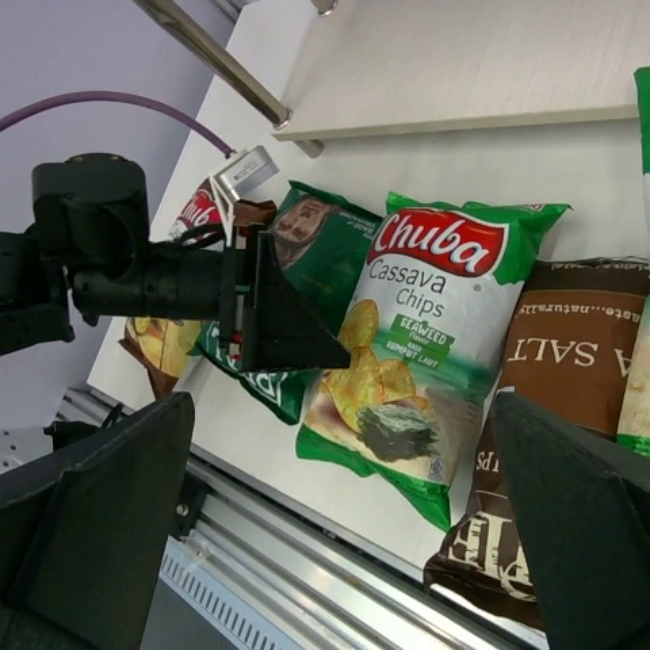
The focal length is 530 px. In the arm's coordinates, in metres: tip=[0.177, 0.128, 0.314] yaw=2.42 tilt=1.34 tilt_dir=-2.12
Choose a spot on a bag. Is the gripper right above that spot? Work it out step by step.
Bag: at (447, 267)
Where the gripper would land: (593, 496)
Error right in the image ~ -0.057 m
Error up in the image ~ 0.164 m
Image right, in the arm's axes = (cos(yaw), sin(yaw)) = (cos(2.42), sin(2.42)) = (-0.751, 0.661)
Image up, in the arm's axes = (-sin(yaw), cos(yaw)) = (-0.661, -0.751)
Move = error right * image right + error up * image up = -0.057 * (-0.751, 0.661) + 0.164 * (-0.661, -0.751) = (-0.066, -0.161) m
New position = tip + move = (0.177, 0.128) + (-0.066, -0.161) = (0.111, -0.033) m
Length of the move = sqrt((-0.066)**2 + (-0.161)**2) = 0.174 m
Lined up (within 0.02 m)? 0.174 >= 0.02, so no
